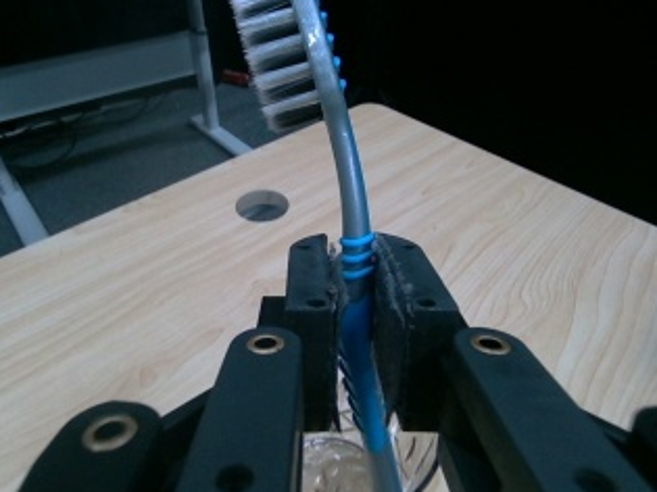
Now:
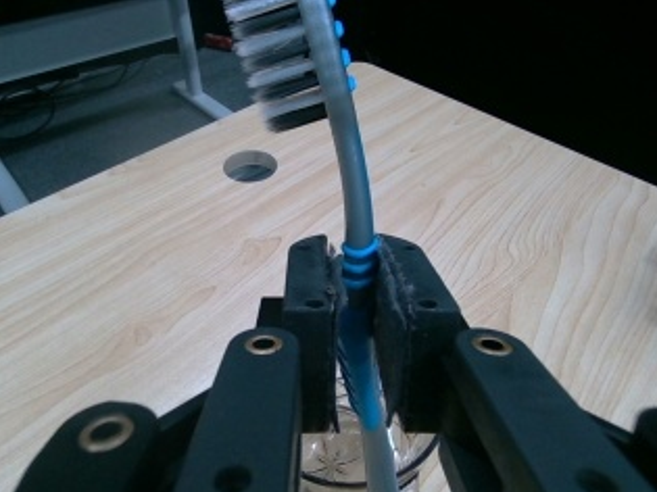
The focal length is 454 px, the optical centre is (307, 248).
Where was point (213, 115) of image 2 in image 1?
[229, 149]
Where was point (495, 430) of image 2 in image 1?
on the gripper
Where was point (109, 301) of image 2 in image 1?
[116, 340]
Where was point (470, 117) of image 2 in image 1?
[482, 160]
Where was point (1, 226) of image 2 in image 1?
[15, 260]
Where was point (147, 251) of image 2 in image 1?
[156, 289]
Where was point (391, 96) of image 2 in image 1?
[403, 138]
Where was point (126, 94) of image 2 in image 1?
[145, 127]
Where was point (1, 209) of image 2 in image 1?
[18, 238]
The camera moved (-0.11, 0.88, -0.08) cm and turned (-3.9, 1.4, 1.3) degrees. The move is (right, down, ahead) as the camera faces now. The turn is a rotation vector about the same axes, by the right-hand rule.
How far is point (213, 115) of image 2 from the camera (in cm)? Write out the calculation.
Match in image 1: (229, 149)
Lens distortion: small
With the camera's turn undone = (229, 149) rotated by (3.9, -1.4, -1.3) degrees = (213, 118)
Shift in y = 118 - 115 = 3 px, too small to triangulate
Depth by eye ≈ 168.5 cm
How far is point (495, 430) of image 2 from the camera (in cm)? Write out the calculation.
Match in image 1: it moves with the camera, so can't triangulate
Depth by eye ≈ 5.7 cm
